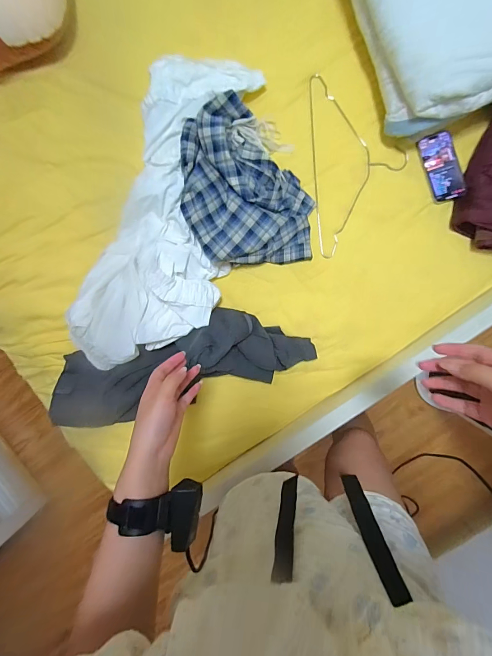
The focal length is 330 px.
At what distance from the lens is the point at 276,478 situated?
0.655 m

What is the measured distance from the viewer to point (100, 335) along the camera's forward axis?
70.8 cm

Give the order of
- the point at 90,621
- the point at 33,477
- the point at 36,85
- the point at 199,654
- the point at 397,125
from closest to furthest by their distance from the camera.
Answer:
1. the point at 199,654
2. the point at 90,621
3. the point at 397,125
4. the point at 36,85
5. the point at 33,477

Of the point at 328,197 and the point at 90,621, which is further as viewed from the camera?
the point at 328,197

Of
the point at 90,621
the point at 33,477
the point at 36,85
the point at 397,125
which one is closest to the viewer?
the point at 90,621

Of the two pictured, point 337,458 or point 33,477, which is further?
point 33,477

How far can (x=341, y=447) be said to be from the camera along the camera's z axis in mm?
809

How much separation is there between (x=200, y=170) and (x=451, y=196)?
545 mm

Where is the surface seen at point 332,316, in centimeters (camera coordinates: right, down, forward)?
(19.9, -2.7, 75.7)

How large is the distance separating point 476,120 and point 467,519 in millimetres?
1419

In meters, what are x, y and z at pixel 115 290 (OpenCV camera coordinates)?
(-0.279, -0.082, 0.730)

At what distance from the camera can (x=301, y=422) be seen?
0.782m

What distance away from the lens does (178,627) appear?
0.807 ft

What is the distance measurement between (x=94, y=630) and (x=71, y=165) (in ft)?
2.902

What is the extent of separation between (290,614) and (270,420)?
0.538 metres

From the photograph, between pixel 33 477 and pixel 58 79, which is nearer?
pixel 58 79

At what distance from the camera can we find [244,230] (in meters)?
0.680

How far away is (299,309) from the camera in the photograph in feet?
2.456

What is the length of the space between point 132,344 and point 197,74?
1.912ft

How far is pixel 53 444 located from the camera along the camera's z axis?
1652 millimetres

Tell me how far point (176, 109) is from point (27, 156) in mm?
385

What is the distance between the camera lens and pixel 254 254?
699mm

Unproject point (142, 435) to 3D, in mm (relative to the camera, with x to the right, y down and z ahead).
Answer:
(-121, 126, 403)
